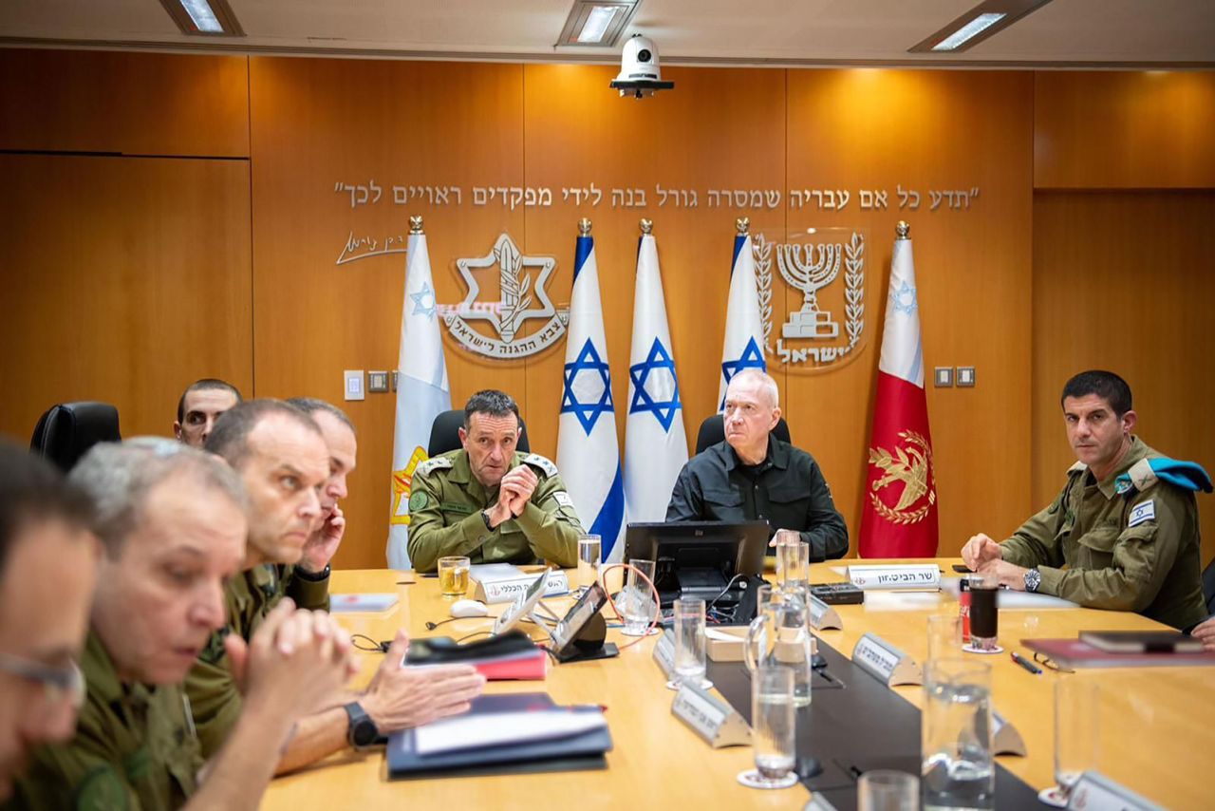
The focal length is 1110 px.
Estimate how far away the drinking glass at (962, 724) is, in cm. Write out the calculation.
Edges: (958, 657), (957, 810)
Actual size: about 23.3 cm
Size in pixels = sqrt((958 - 957)^2 + (810 - 657)^2) = 153 px
Distance = focal length * actual size / size in pixels = 1110 * 23.3 / 153 = 169.0 cm
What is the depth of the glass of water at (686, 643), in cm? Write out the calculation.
Edges: (684, 597), (688, 683)
Actual size: about 18.3 cm
Size in pixels = sqrt((688 - 684)^2 + (683 - 597)^2) = 86 px
Distance = focal length * actual size / size in pixels = 1110 * 18.3 / 86 = 236.2 cm
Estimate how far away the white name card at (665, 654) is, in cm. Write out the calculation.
Edges: (668, 628), (666, 680)
Actual size: about 11.7 cm
Size in pixels = sqrt((668 - 666)^2 + (680 - 628)^2) = 52 px
Distance = focal length * actual size / size in pixels = 1110 * 11.7 / 52 = 249.8 cm
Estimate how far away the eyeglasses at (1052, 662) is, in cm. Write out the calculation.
Edges: (1032, 653), (1073, 673)
Actual size: about 10.2 cm
Size in pixels = sqrt((1073 - 1032)^2 + (673 - 653)^2) = 46 px
Distance = focal length * actual size / size in pixels = 1110 * 10.2 / 46 = 246.1 cm
